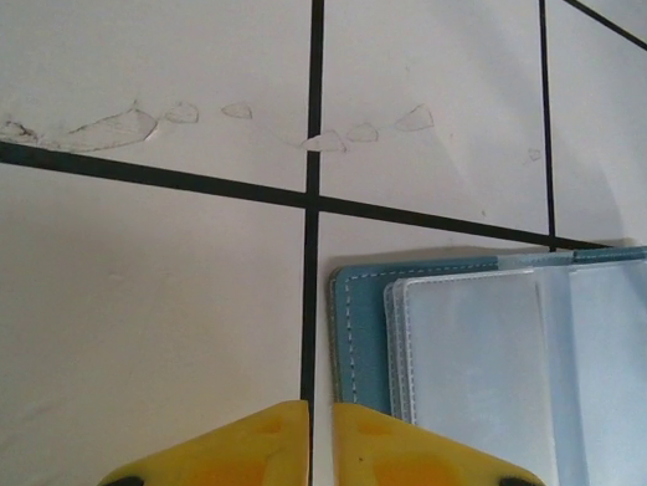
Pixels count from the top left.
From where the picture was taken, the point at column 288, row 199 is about 12 centimeters away.
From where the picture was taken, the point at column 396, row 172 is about 14 centimeters away.
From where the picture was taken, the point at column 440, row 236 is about 14 centimeters away.
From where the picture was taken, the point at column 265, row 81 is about 12 centimeters away.
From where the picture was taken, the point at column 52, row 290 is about 9 centimeters away.
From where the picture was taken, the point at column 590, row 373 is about 16 centimeters away.
